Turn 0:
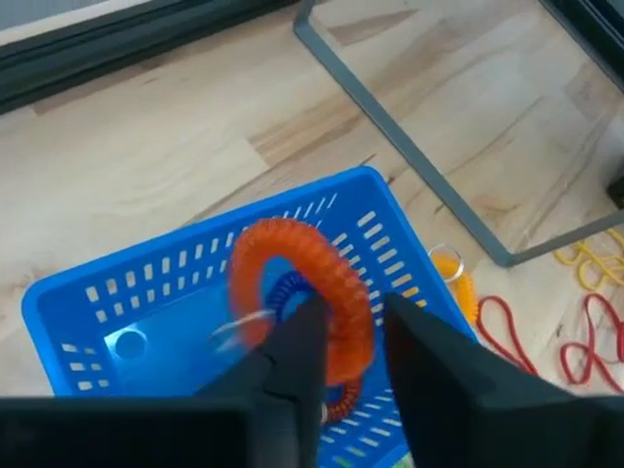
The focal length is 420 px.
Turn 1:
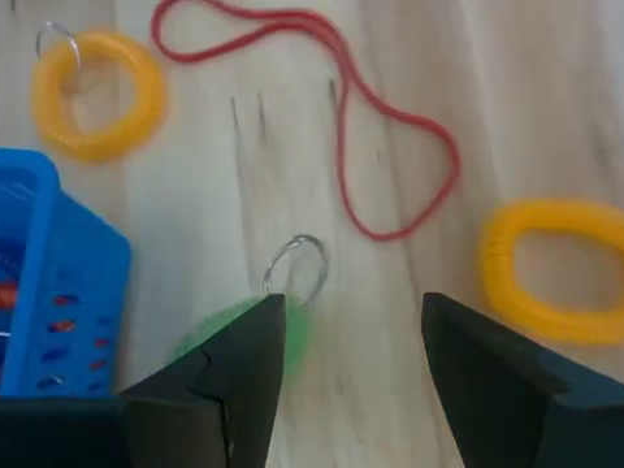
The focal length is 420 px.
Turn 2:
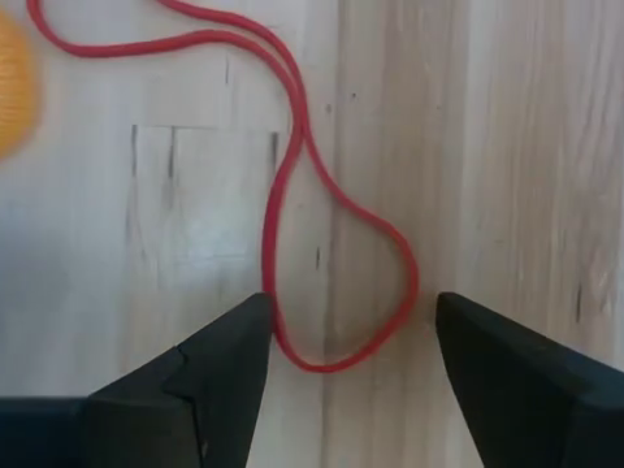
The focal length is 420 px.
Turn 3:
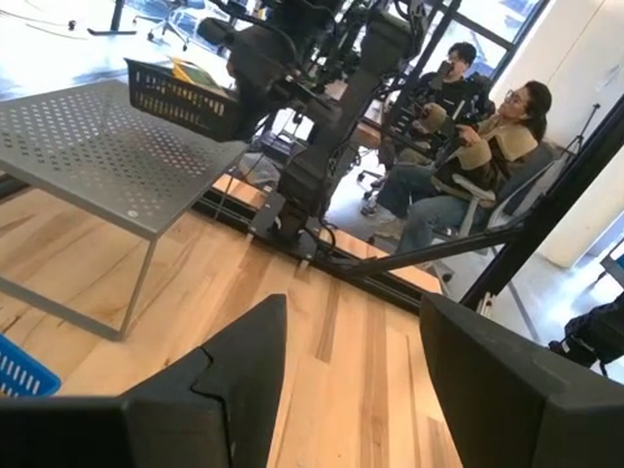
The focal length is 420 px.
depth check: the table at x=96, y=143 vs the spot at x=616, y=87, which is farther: the spot at x=616, y=87
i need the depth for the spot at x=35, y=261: about 500 mm
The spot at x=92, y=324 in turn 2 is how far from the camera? about 104 mm
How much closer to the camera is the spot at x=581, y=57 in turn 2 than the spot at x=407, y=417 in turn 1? 26 mm
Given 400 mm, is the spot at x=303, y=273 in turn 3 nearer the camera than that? no
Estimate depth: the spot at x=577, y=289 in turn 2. about 105 mm
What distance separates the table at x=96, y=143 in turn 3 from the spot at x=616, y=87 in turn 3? about 4754 mm
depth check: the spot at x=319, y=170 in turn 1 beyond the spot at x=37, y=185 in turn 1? yes
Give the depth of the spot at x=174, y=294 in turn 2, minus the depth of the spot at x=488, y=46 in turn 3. -3932 mm
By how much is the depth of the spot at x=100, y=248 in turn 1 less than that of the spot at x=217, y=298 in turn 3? 458 mm
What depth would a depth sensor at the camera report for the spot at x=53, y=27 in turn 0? about 225 mm
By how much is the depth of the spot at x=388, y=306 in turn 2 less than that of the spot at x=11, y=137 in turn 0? 101 mm
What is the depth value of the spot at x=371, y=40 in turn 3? about 594 mm
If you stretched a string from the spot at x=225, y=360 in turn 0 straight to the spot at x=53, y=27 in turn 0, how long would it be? about 197 mm
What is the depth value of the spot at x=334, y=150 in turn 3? about 660 mm
